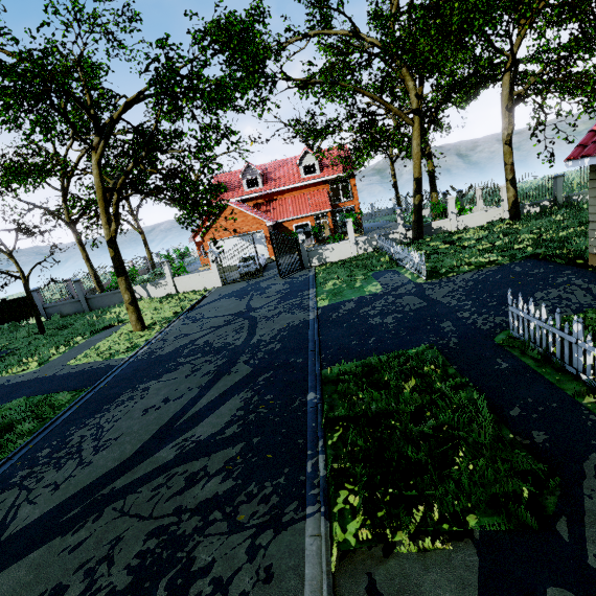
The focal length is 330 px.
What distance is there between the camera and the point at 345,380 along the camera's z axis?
752cm

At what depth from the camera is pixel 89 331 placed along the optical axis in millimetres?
17250

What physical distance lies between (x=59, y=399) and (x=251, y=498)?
7984 mm

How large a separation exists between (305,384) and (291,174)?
3122cm

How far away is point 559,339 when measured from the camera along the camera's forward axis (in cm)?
592

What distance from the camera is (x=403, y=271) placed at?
15.7 m

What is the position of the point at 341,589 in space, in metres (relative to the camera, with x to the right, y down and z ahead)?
(0.46, 3.07, 3.50)

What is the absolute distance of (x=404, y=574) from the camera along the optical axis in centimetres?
346

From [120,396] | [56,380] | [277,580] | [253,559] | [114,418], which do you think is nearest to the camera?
[277,580]

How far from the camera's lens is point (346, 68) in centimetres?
2000

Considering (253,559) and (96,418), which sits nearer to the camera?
(253,559)

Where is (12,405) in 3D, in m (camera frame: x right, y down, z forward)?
(-8.57, 3.22, 10.07)

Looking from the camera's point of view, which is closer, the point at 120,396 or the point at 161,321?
the point at 120,396

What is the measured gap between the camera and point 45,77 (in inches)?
437

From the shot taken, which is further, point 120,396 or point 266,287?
point 266,287

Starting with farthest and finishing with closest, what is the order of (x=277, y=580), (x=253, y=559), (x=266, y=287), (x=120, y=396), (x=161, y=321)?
(x=266, y=287)
(x=161, y=321)
(x=120, y=396)
(x=253, y=559)
(x=277, y=580)

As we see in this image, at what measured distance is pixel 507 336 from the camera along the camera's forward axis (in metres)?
7.58

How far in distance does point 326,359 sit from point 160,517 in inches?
198

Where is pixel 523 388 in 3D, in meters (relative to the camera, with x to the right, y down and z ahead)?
(3.89, 1.56, 5.74)

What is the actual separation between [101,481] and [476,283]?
38.0 feet

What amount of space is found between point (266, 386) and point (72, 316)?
66.3 ft

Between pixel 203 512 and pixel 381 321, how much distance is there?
7062mm

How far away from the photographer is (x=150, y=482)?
18.7ft
